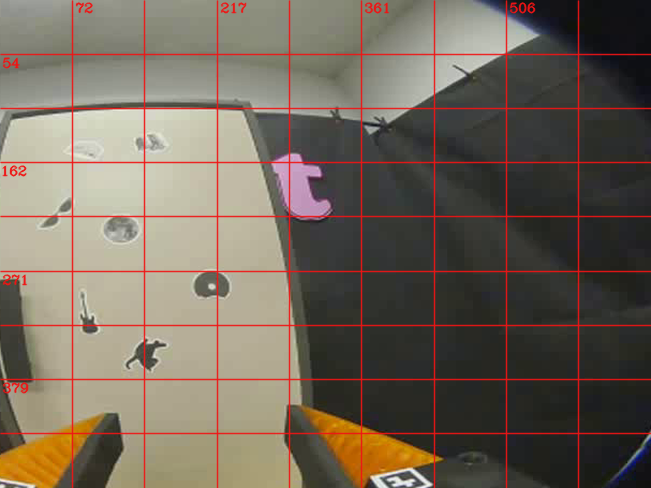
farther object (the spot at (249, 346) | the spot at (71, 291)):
The spot at (249, 346)
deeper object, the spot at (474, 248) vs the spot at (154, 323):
The spot at (474, 248)
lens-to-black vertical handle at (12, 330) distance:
25.3 centimetres
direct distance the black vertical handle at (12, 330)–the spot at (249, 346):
28.1 centimetres
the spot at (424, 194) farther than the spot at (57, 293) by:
78.1 centimetres
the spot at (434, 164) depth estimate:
104.8 centimetres
